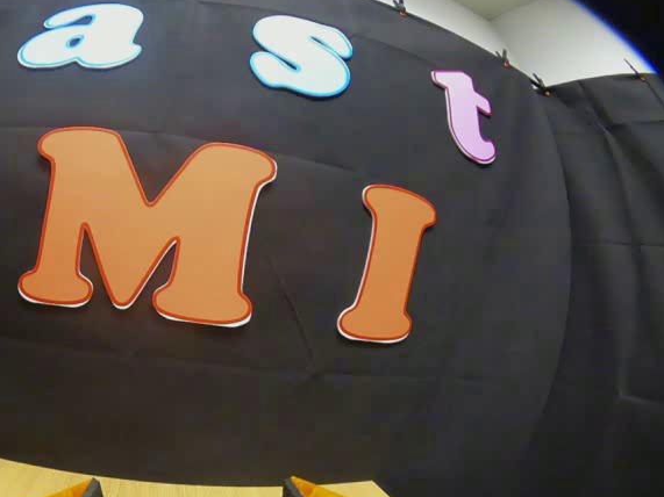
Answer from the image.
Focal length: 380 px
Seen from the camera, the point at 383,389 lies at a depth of 66.3 cm.
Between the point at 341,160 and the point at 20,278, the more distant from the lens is the point at 341,160.
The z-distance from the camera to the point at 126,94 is 48.3 cm.
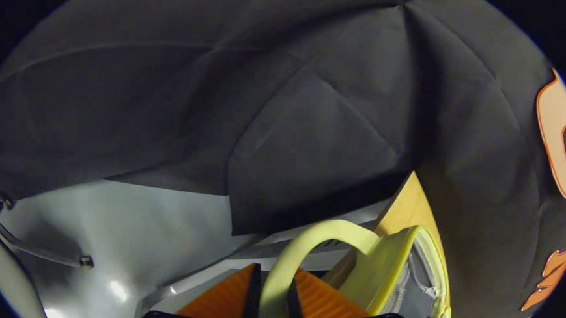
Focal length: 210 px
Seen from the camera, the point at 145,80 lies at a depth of 36.7 cm.
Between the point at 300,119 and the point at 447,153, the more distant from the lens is the point at 300,119.
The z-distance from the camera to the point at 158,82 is 39.5 cm.
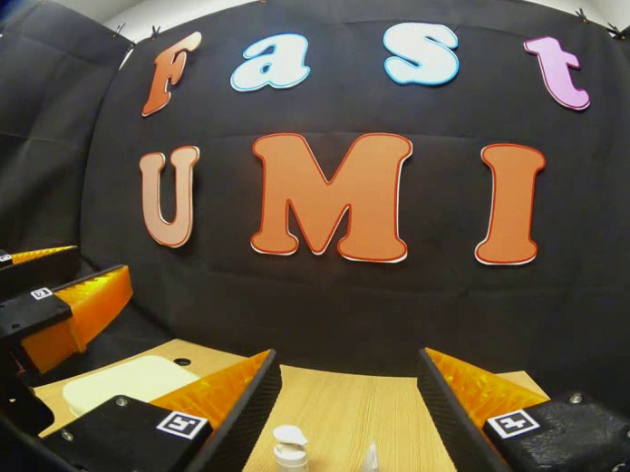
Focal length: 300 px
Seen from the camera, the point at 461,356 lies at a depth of 60.6 cm.
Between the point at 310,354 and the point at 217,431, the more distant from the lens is the point at 310,354.
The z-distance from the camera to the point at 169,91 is 72.5 cm.
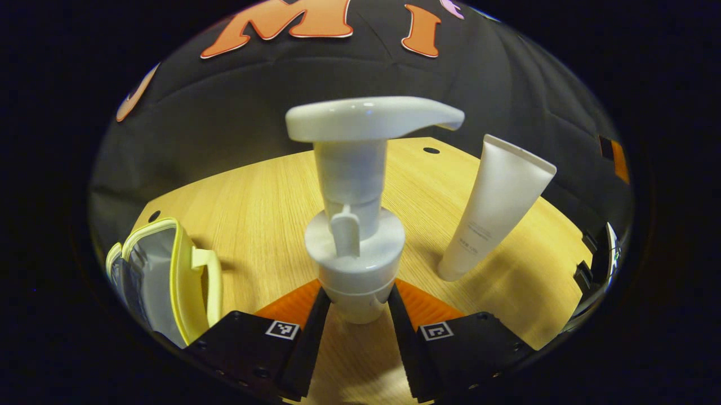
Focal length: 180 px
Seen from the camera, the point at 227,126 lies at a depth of 33.1 cm.
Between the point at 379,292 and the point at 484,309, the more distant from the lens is the point at 484,309.
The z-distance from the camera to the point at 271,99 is 34.2 cm.
